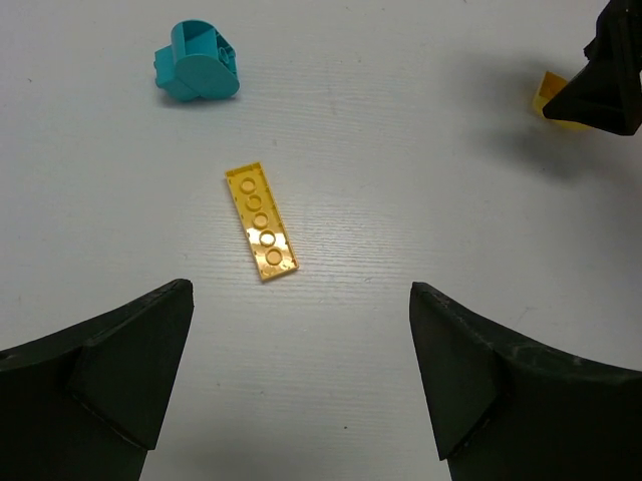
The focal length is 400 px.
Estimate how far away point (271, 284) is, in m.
0.321
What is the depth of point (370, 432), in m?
0.306
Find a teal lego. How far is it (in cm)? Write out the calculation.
Pixel: (197, 65)
Edge pixels: (154, 63), (235, 57)
Size in pixels = sqrt((235 - 154)**2 + (63 - 57)**2) = 81 px
Real size ~ 6.6 cm
Depth = focal length * real size / size in pixels = 400 * 6.6 / 81 = 32.6 cm
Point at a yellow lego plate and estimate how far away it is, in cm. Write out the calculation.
Pixel: (259, 215)
Edge pixels: (242, 167), (281, 275)
Size in pixels = sqrt((281 - 242)**2 + (275 - 167)**2) = 115 px
Real size ~ 9.7 cm
Depth = focal length * real size / size in pixels = 400 * 9.7 / 115 = 33.7 cm
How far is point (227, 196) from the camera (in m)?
0.333
